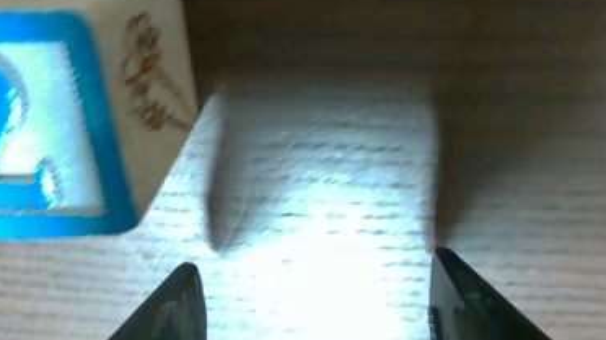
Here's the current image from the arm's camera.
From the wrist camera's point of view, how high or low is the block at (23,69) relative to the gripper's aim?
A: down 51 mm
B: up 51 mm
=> B
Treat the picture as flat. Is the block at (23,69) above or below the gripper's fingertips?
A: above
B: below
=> A
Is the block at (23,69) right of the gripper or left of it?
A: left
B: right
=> A
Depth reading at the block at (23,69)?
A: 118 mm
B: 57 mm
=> B
